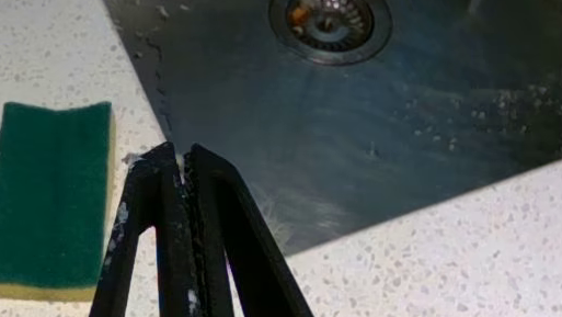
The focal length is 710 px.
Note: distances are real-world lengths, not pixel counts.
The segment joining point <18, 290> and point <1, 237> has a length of 1.0 inches.
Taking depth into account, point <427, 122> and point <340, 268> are 14.4 inches apart.
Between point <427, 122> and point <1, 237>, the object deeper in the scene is point <427, 122>.
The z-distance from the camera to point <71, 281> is 11.6 inches.
